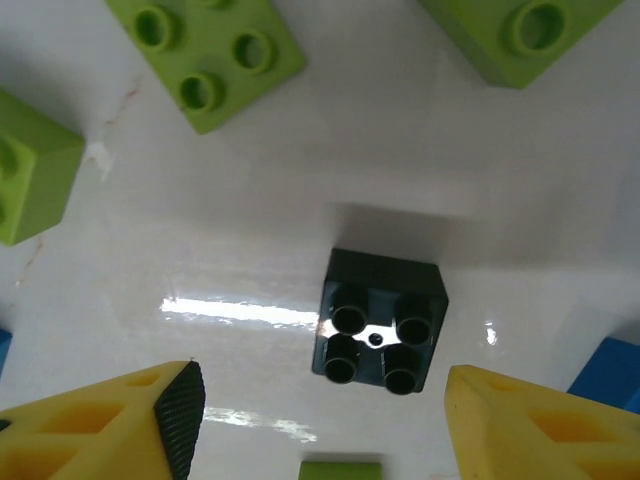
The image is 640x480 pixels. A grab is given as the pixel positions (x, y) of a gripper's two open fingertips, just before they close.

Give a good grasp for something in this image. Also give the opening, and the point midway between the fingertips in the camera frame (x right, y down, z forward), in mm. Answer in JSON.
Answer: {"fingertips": [[284, 295], [468, 329]], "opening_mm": 54, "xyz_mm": [17, 21, 115]}

